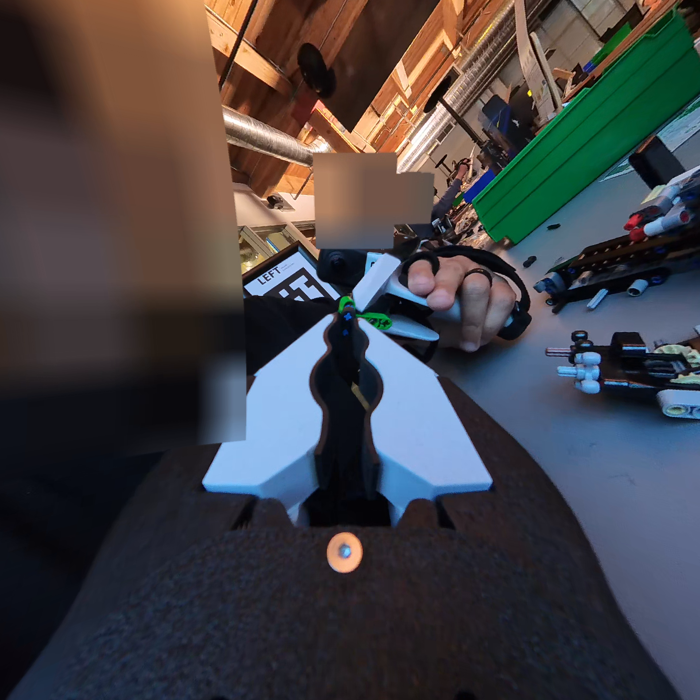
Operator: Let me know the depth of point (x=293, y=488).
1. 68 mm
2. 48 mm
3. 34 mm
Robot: 1
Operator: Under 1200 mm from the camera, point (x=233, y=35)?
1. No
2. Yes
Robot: 1
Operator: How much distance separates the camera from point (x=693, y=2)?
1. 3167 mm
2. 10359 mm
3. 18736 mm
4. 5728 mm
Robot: 1
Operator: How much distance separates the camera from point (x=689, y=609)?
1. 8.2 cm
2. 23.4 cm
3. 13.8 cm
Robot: 1
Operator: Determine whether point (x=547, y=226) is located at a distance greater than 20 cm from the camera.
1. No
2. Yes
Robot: 2
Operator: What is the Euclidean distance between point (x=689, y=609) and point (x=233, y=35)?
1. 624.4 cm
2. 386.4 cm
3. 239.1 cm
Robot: 2
